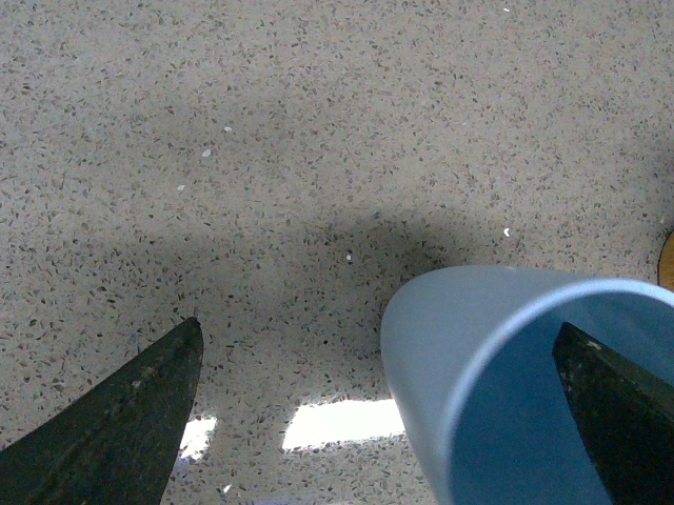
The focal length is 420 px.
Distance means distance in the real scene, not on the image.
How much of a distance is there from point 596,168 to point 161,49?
9.04 inches

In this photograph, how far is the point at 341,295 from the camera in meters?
0.194

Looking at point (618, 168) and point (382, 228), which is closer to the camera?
point (382, 228)

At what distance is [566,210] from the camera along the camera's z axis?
219 mm

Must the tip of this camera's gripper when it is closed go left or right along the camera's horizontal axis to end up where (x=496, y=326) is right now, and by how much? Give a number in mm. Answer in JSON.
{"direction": "right", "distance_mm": 26}

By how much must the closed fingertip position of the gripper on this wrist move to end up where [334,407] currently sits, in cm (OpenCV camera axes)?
(-1.1, 4.8, 8.6)

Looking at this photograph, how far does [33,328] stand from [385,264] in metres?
0.152

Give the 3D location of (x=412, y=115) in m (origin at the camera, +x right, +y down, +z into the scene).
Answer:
(0.038, -0.072, 0.211)

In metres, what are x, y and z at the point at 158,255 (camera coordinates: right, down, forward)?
(-0.077, -0.002, 0.182)

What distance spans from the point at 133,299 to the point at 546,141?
0.218 metres

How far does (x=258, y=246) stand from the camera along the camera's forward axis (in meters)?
0.190

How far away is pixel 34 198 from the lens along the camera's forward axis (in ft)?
0.578

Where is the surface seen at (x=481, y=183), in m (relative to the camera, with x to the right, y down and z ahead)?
(0.074, -0.038, 0.213)

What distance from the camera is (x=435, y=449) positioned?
8.3 cm

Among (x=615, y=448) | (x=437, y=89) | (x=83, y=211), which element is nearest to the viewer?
(x=615, y=448)

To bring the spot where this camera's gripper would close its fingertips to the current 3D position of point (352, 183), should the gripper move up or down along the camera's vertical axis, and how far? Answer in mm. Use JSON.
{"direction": "up", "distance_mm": 54}

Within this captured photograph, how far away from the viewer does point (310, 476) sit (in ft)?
0.598

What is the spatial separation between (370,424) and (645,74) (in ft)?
0.814

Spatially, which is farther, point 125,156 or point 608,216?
point 608,216

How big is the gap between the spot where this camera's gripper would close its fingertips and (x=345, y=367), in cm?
9.4

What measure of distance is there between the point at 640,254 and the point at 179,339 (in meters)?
0.238

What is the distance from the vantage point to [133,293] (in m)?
0.178

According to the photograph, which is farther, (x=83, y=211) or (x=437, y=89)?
(x=437, y=89)

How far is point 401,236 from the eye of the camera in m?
0.202

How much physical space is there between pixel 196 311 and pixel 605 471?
152 millimetres

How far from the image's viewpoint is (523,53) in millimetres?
227

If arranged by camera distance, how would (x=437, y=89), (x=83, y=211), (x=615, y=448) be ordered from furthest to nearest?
(x=437, y=89)
(x=83, y=211)
(x=615, y=448)
